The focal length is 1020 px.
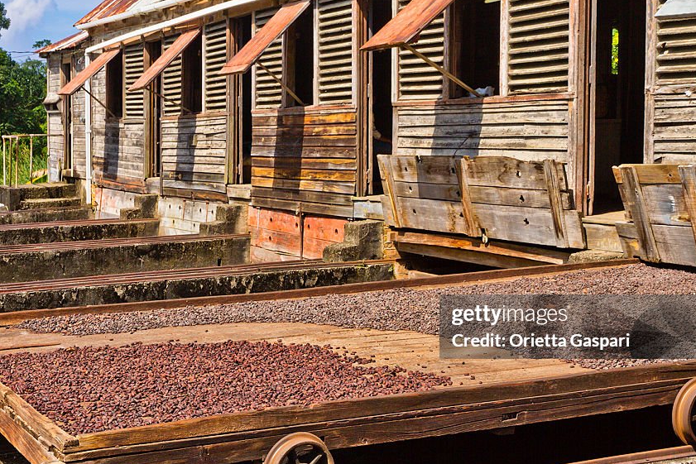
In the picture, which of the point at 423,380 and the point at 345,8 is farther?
the point at 345,8

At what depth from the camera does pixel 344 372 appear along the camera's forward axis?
5785 mm

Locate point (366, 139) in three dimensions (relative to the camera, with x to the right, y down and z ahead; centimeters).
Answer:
(25, -127, 1396)

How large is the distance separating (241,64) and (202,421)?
1068cm

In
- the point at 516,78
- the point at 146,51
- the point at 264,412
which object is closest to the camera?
the point at 264,412

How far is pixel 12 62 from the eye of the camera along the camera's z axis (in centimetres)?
7316

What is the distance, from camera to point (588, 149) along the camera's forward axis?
10168 millimetres

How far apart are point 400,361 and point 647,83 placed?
444 cm

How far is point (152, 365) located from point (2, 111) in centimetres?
3916

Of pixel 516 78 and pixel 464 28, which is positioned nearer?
pixel 516 78

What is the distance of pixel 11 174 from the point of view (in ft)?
106

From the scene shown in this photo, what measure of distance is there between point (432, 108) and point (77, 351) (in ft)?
22.6

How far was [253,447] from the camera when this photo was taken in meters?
4.69

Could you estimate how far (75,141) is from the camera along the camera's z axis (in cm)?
2689

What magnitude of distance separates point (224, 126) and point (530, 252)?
8911mm

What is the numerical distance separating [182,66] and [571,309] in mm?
14267

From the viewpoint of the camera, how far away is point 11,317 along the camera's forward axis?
25.3 ft

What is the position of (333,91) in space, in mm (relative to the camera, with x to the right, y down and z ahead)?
(-203, -2030, 14715)

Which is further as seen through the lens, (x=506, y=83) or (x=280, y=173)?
(x=280, y=173)

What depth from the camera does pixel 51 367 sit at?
5.90 metres

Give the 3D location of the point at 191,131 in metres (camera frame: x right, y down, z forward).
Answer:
(-2.99, -1.93, 19.54)

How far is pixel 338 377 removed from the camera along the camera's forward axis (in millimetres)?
5648

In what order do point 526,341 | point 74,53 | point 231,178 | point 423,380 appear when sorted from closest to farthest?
point 423,380 < point 526,341 < point 231,178 < point 74,53
